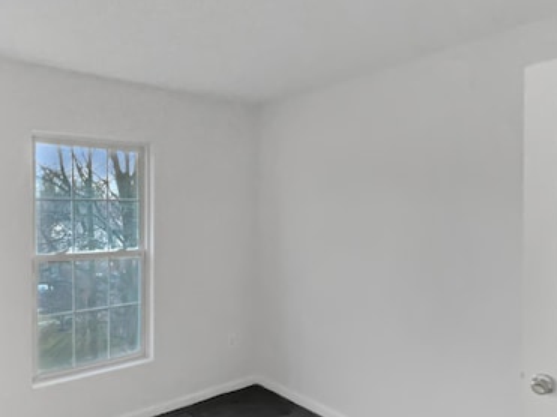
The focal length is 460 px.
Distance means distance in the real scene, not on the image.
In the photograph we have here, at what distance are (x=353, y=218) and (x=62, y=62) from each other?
203 cm

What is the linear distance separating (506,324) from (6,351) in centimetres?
273

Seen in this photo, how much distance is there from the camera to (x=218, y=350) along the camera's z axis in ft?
11.7

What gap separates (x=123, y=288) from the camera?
312 centimetres

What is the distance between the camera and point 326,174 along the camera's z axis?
3336 mm

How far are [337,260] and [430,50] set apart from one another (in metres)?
1.37

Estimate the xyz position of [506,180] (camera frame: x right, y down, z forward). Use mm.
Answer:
(1086, -117, 2439)

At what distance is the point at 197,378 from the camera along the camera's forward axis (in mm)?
3415

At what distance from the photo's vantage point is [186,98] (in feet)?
11.2

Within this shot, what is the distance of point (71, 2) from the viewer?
1.91 metres

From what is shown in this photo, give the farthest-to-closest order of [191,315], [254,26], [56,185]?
[191,315]
[56,185]
[254,26]

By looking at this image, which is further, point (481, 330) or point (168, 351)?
point (168, 351)

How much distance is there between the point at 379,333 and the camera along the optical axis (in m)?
2.97

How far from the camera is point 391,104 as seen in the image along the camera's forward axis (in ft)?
9.70

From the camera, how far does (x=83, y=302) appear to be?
9.50 feet

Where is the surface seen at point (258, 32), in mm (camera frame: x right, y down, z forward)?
(-110, -838, 2343)

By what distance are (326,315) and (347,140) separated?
1216mm

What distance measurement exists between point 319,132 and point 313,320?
135cm

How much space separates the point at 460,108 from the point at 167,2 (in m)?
1.59

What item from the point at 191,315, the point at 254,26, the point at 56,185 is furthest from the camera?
the point at 191,315

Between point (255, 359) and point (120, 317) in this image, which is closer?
point (120, 317)

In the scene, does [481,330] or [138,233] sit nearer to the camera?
[481,330]

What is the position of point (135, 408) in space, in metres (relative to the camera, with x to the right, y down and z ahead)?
(-1.01, 1.42, 3.02)
